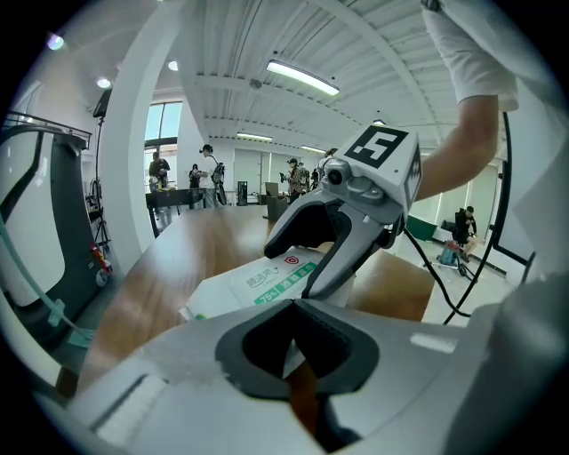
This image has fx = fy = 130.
What's the distance from my viewpoint to point <225, 121> in metres?
3.06 metres
depth from camera for point <358, 116>
(Unit: metres)
2.42 metres
Which has the larger depth value, point <196, 251> or point <315, 109>?
point <315, 109>
Could you estimate how far point <310, 196> is from the camera in metres?
0.17 metres
How far from point <187, 147> is point <196, 251> in metres?
6.13 metres
